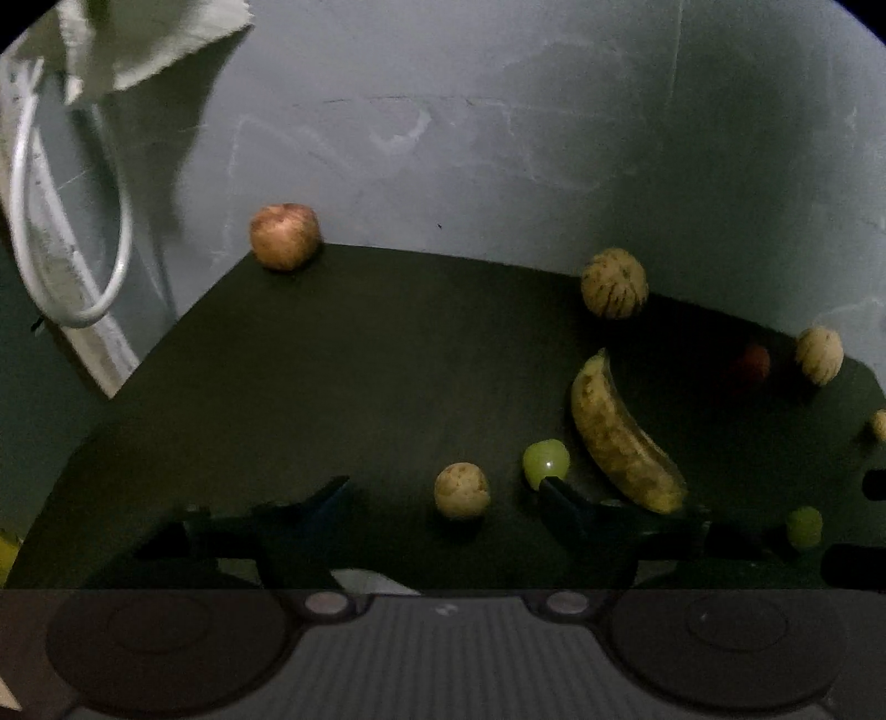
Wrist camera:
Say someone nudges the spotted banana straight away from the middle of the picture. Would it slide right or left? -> right
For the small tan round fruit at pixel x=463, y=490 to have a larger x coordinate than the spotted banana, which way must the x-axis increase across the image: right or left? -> left
